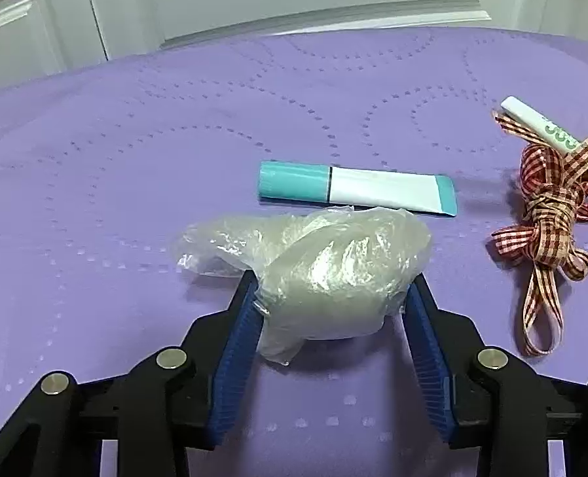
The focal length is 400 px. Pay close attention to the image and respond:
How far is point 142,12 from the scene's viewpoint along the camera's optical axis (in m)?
0.509

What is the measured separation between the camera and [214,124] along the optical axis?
226 millimetres

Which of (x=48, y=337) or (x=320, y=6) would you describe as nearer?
(x=48, y=337)

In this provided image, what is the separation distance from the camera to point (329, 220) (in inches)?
5.08

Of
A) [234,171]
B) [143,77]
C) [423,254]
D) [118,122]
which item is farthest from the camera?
[143,77]

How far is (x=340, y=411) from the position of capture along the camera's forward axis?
12.7cm

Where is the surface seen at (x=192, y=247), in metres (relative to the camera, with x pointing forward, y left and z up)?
(0.135, 0.034, -0.003)

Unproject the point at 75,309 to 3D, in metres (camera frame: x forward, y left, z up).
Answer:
(0.156, 0.095, -0.033)

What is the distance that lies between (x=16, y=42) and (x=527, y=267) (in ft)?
2.212

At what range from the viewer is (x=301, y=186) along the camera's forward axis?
175 mm

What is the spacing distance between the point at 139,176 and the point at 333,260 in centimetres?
13.3

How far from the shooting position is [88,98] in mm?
261

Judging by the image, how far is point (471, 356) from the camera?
8.1 centimetres

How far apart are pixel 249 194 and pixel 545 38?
30.6 centimetres

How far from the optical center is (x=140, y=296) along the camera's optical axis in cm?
15.9

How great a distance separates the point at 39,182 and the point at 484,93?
11.19 inches

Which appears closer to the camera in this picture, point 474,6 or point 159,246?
point 159,246
